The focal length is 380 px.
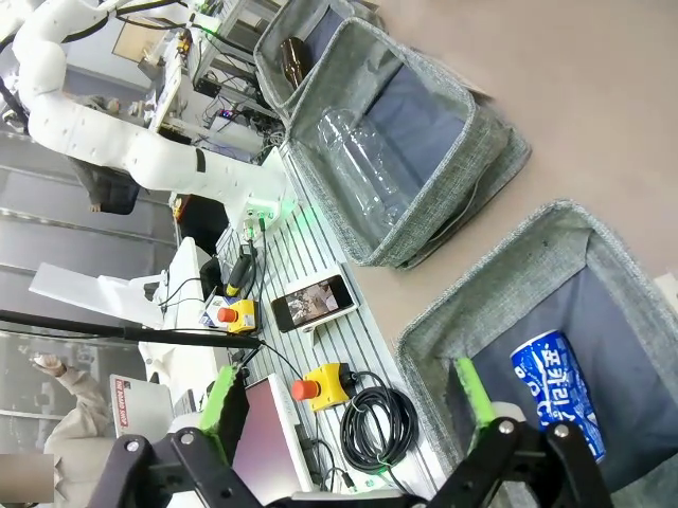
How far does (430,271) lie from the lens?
44.5 centimetres

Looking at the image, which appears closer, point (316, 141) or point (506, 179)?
point (506, 179)

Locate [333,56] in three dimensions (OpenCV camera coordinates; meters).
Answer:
(-0.008, -0.293, 0.495)

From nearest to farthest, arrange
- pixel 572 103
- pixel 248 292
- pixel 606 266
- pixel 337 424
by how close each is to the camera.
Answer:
pixel 606 266
pixel 572 103
pixel 337 424
pixel 248 292

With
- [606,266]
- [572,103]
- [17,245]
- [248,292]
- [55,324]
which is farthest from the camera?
[17,245]

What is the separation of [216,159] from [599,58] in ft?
2.595

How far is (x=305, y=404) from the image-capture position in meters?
0.772

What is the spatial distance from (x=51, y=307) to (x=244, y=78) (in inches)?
91.02

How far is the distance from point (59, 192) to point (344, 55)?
379.8 centimetres

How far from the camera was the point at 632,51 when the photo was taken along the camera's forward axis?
0.907 feet

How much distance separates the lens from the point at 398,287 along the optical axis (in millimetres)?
477

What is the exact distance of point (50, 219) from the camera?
2.871 m

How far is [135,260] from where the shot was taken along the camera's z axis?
134.53 inches

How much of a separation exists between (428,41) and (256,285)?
2.387 ft

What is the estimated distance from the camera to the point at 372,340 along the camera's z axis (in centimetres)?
67.9

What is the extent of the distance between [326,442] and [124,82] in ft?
18.242

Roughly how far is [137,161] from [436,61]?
626 millimetres

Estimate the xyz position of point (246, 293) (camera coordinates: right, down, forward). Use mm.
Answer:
(-248, 87, 1005)

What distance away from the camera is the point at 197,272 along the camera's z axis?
3.461ft

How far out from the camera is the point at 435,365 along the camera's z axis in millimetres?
388

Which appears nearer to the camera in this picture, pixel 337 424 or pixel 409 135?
pixel 409 135

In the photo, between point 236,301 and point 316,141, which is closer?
point 316,141

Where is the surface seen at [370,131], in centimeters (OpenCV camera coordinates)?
(4.7, -19.4, 55.0)
